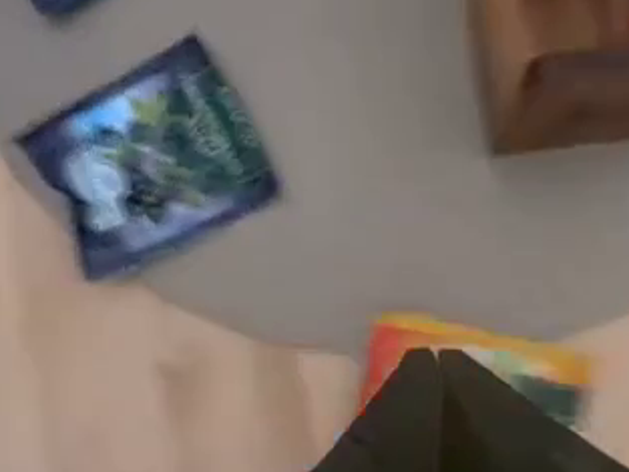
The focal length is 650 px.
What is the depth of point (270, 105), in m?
0.239
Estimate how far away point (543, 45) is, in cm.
22.9
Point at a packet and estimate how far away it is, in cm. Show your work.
Position in the image: (151, 155)
Endpoints: (68, 199), (245, 112)
Span in pixels = sqrt((245 - 68)^2 + (199 - 112)^2) = 197 px
Actual span: about 6.8 cm
Distance from the camera = focal length * actual span / span in pixels = 650 * 6.8 / 197 = 22.4 cm
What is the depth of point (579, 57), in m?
0.168
